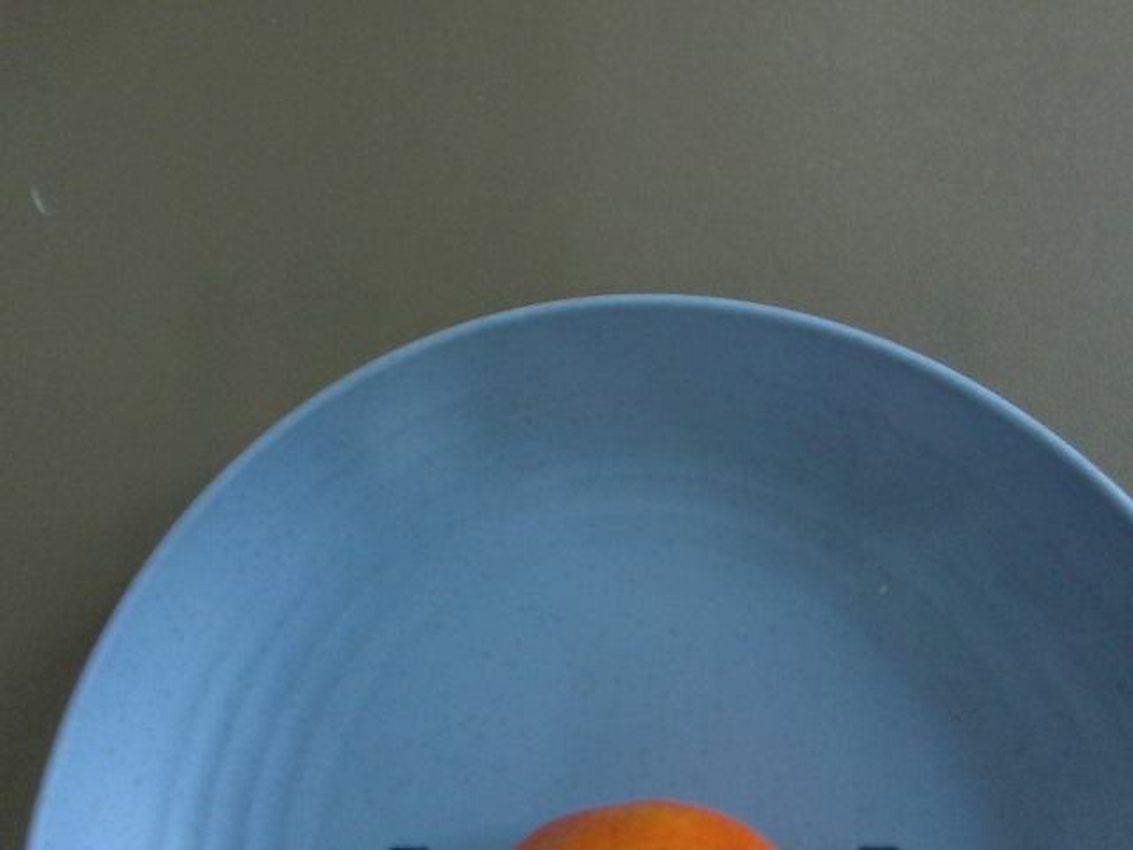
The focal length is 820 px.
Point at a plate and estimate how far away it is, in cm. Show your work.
Location: (585, 567)
Opposite edges: (579, 301), (579, 810)
Size in the image = 810 - 301 = 509 px
Real size ≈ 10.2 cm
Depth = focal length · real size / size in the image = 820 · 10.2 / 509 = 16.4 cm
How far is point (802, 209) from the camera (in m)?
0.195
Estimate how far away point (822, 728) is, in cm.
16.2
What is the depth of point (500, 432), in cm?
17.2
